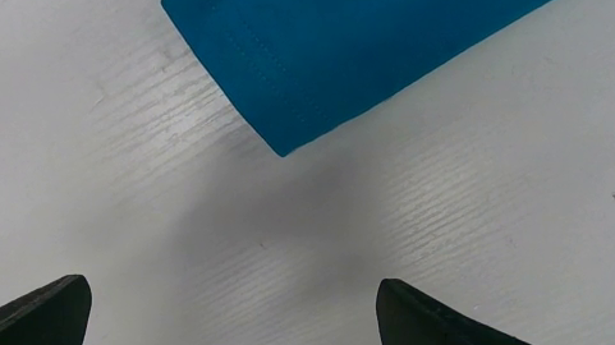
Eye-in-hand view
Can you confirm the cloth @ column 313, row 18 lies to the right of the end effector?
Yep.

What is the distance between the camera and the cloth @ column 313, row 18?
165 mm.

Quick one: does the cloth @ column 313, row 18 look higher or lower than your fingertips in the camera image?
Higher.

